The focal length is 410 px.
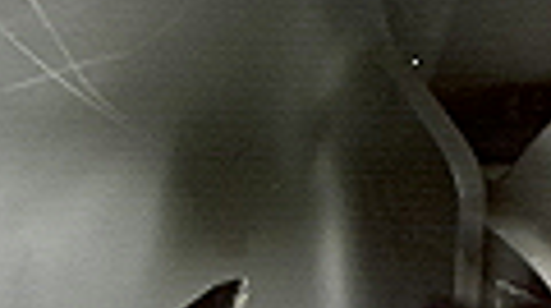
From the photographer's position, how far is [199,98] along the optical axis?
0.14 meters

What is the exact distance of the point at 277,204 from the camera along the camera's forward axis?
154 mm

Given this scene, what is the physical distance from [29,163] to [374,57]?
0.12 metres

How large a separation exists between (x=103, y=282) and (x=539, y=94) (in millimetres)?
231

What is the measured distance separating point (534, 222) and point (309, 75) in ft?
0.29

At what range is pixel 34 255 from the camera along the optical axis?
5.29 inches

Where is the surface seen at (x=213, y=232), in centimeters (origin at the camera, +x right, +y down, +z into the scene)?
(-2.2, 2.8, 14.9)

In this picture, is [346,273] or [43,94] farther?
[346,273]

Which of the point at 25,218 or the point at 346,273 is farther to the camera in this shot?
the point at 346,273

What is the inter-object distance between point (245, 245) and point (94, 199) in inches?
2.11

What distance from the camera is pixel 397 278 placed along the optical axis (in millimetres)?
150

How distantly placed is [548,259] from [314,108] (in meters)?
0.09

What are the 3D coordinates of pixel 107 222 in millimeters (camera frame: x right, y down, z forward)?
(-55, 22, 139)

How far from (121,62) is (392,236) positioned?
0.359 feet

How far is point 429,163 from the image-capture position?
0.13 m

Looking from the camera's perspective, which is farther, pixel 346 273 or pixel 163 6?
pixel 346 273

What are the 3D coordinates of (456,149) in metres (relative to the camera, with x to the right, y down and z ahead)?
(0.057, -0.001, 0.126)

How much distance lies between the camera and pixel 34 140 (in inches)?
5.10

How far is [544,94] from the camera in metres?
0.22

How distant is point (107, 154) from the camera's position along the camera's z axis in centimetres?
13.6

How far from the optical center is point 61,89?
5.09 inches
